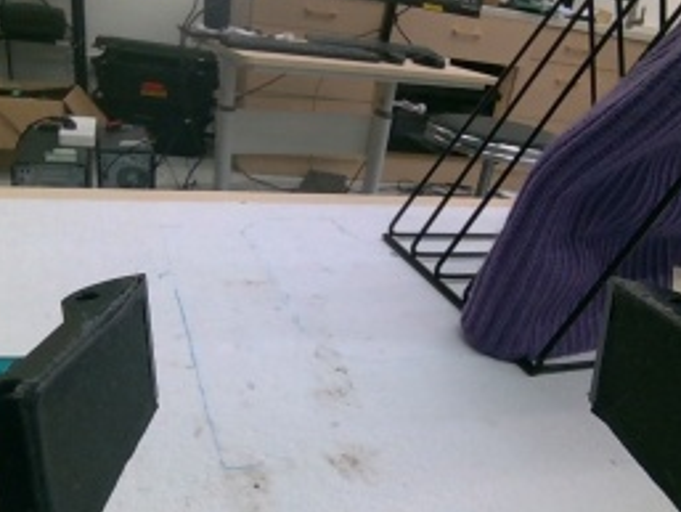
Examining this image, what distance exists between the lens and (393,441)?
0.215 m

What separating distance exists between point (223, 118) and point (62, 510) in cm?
184.9

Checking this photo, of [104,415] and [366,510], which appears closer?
[104,415]

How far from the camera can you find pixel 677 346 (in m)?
0.083

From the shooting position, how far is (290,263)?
34.5 centimetres

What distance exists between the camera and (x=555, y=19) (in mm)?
2753

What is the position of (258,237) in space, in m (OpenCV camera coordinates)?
(-0.054, -0.012, 0.375)

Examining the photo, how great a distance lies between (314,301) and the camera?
30.6 cm

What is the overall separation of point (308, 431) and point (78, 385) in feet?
0.495

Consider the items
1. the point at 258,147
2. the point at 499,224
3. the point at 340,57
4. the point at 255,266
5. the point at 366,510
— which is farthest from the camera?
the point at 258,147

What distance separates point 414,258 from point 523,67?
8.922 feet

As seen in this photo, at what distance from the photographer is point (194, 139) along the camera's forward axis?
2703 millimetres

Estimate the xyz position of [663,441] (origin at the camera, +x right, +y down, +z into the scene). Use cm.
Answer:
(4.7, 2.7, 8.4)

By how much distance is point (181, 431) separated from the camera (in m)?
0.203

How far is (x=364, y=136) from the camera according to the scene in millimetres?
2089

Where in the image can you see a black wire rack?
(472, 189)

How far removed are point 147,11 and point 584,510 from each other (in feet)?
10.282

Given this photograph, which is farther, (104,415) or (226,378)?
(226,378)
